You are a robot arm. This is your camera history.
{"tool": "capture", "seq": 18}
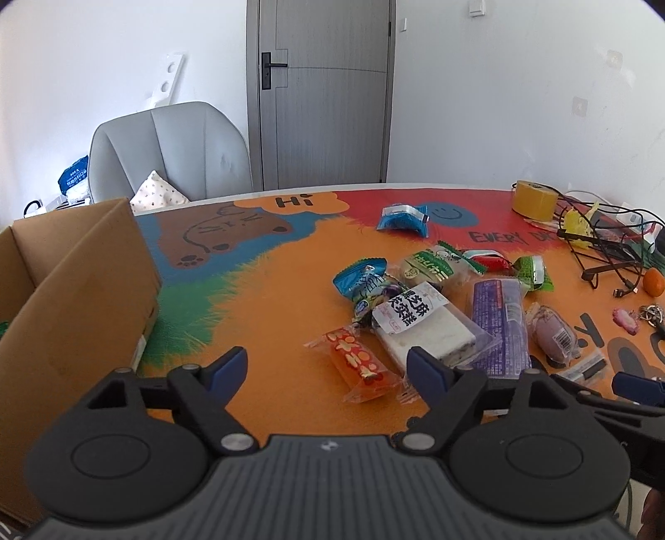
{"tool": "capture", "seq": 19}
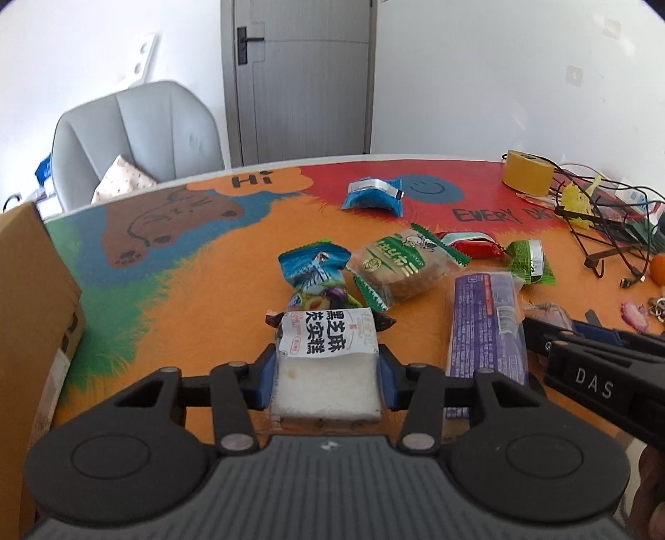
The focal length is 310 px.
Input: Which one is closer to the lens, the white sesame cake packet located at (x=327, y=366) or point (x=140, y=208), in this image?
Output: white sesame cake packet located at (x=327, y=366)
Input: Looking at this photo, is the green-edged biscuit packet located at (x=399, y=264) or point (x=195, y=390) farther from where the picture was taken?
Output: green-edged biscuit packet located at (x=399, y=264)
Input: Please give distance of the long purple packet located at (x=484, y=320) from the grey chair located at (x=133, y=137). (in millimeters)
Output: 870
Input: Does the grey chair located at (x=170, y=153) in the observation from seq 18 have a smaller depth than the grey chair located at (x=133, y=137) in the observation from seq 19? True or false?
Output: false
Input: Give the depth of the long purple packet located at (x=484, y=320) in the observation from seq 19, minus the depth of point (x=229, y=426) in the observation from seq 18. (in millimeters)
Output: 89
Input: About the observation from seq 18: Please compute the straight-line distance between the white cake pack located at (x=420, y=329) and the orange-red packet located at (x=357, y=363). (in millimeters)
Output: 47
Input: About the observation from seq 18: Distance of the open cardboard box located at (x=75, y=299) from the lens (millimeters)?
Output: 112
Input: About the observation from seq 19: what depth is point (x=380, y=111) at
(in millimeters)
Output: 1596
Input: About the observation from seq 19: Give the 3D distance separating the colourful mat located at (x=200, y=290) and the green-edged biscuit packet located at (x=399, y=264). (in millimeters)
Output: 140
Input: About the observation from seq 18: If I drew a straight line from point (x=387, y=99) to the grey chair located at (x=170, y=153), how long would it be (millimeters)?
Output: 1445
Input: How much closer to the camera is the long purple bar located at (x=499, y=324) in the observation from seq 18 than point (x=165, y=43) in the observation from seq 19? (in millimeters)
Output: 932
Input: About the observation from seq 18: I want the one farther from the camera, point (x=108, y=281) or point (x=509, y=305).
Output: point (x=509, y=305)
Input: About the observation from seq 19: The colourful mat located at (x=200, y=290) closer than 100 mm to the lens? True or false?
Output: false
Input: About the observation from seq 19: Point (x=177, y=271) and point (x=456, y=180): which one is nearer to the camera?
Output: point (x=177, y=271)
